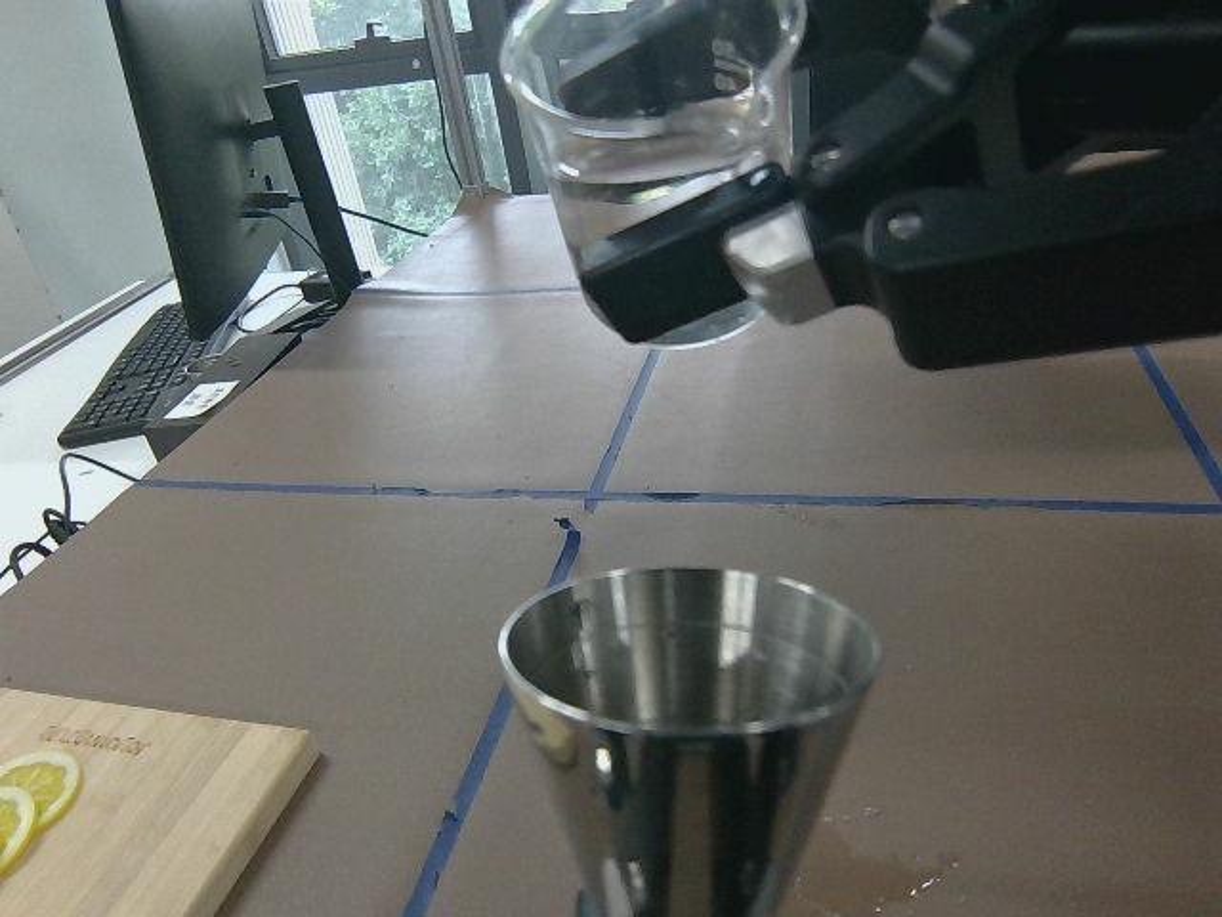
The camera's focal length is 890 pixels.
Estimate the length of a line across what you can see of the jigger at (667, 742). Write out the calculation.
Actual span ≈ 6.3 cm
Edge pixels: (537, 742), (848, 742)
Span in pixels = 848 - 537 = 311 px
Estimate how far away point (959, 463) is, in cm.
60.8
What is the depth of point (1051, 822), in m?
0.374
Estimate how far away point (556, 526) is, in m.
0.609
